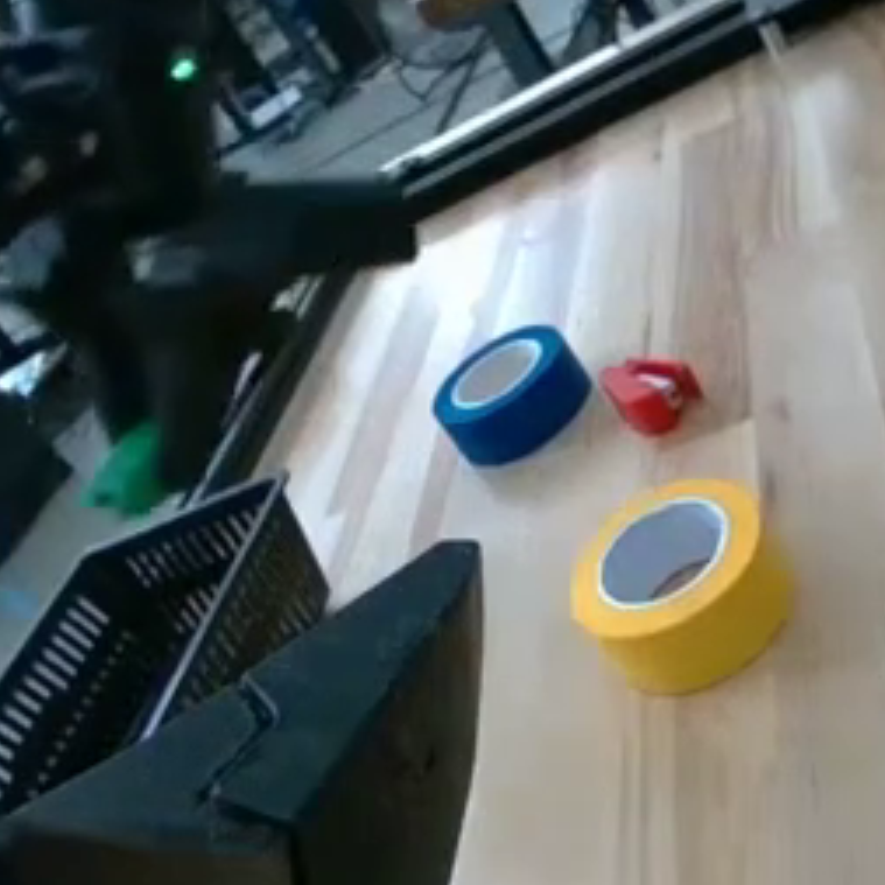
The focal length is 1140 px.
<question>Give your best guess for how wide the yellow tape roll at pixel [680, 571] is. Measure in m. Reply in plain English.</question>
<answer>From the image, the width of the yellow tape roll at pixel [680, 571] is estimated at 0.052 metres.</answer>
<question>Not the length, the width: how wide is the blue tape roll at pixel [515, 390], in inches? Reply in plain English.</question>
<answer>The blue tape roll at pixel [515, 390] is approximately 2.3 inches in width.</answer>
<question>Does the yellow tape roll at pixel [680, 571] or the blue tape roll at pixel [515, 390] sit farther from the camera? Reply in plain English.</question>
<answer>Of the yellow tape roll at pixel [680, 571] and the blue tape roll at pixel [515, 390], the more distant from the viewpoint is the blue tape roll.</answer>
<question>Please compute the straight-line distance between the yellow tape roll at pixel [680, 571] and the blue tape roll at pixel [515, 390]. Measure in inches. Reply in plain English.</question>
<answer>The yellow tape roll at pixel [680, 571] and the blue tape roll at pixel [515, 390] are 5.9 inches apart.</answer>
